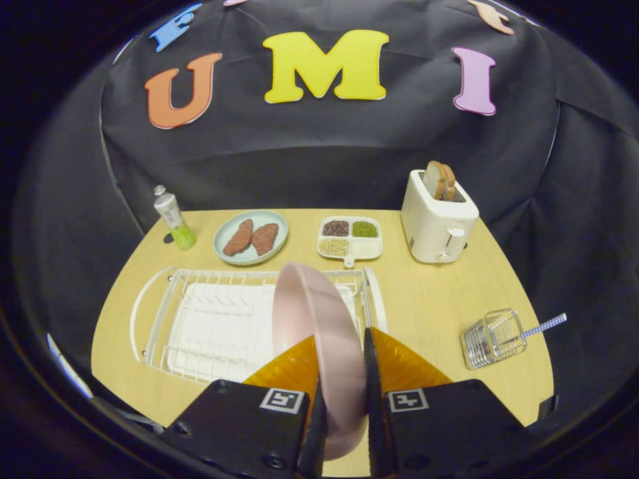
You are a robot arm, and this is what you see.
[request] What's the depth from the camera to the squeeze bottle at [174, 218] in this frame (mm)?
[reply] Approx. 512 millimetres.
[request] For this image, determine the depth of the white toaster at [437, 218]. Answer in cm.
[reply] Approx. 41.5 centimetres.
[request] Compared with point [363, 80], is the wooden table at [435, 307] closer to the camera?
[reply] Yes.
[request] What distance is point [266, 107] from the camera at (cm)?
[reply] Approx. 54.7 centimetres.
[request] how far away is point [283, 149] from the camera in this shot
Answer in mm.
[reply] Approx. 654 millimetres.
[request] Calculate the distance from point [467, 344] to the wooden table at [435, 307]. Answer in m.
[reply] Approx. 0.128 metres.
